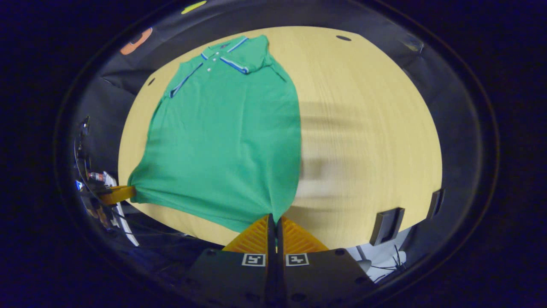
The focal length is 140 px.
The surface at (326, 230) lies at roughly 165 millimetres from the camera.
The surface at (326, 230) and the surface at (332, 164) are 113 millimetres apart.
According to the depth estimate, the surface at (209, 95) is 238 millimetres from the camera.
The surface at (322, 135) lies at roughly 189 millimetres from the camera.
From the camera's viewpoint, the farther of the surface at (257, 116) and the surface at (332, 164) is the surface at (257, 116).
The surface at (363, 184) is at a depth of 167 millimetres.
